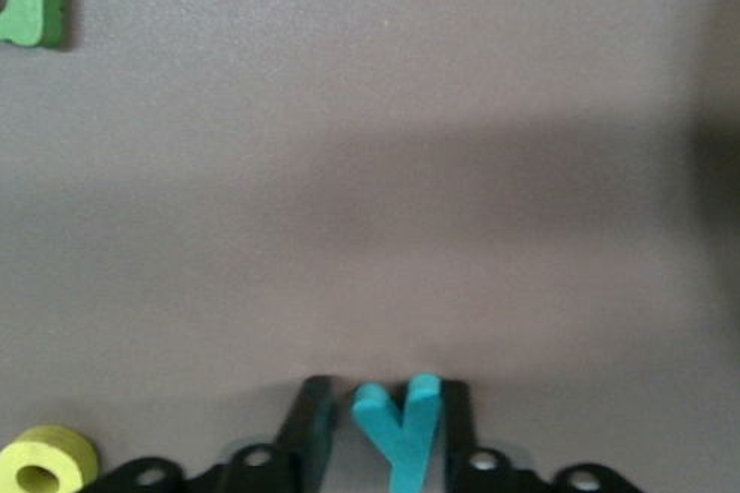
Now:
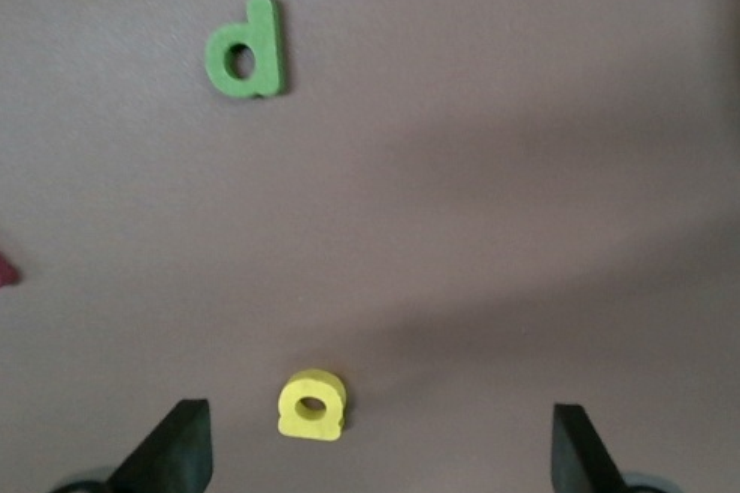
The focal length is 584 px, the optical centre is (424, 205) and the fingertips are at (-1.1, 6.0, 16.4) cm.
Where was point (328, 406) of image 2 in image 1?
[62, 481]
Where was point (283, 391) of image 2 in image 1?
[3, 452]
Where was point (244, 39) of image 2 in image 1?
out of view
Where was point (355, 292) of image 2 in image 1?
[127, 337]
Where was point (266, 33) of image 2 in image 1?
out of view
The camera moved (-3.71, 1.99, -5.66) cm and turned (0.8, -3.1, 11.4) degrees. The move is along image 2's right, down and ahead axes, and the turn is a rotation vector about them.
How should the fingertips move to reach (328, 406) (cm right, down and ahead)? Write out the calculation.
Match in image 1: (62, 481)
Lens distortion: small
With the camera's turn undone = (62, 481) rotated by (-0.8, 3.1, -11.4) degrees = (162, 545)
Disparity in x = 162 − 328 = -166 px
Pixels from centre = 162 − 424 = -262 px
Depth = (focal length × move right − pixels from centre × move ahead) / disparity = (584 × (-3.71) − (-262) × (-5.66)) / (-166) = (-2166.64 − 1482.92) / (-166) = -3649.56 / (-166) = 22.0 cm
Right of the camera = (x − centre x) × depth / focal length = (328 − 424) × 22.0 / 584 = -3.6 cm
Down from the camera = (y − centre y) × depth / focal length = (406 − 205) × 22.0 / 584 = 7.6 cm
From the fingertips = (right, down, depth) − fingertips = (-3.6, 7.6, 22.0) − (-1.1, 6.0, 16.4) = (-2.5, 1.6, 5.6) cm
If I closed now, would that point be between the fingertips? no
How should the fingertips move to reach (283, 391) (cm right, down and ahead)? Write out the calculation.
Match in image 1: (3, 452)
Lens distortion: small
With the camera's turn undone = (3, 452) rotated by (-0.8, 3.1, -11.4) degrees = (102, 526)
Disparity in x = 102 − 283 = -181 px
Pixels from centre = 102 − 424 = -322 px
Depth = (focal length × move right − pixels from centre × move ahead) / disparity = (584 × (-3.71) − (-322) × (-5.66)) / (-181) = (-2166.64 − 1822.52) / (-181) = -3989.16 / (-181) = 22.0 cm
Right of the camera = (x − centre x) × depth / focal length = (283 − 424) × 22.0 / 584 = -5.3 cm
Down from the camera = (y − centre y) × depth / focal length = (391 − 205) × 22.0 / 584 = 7.0 cm
From the fingertips = (right, down, depth) − fingertips = (-5.3, 7.0, 22.0) − (-1.1, 6.0, 16.4) = (-4.2, 1.0, 5.6) cm
If I closed now, would that point be between the fingertips? no
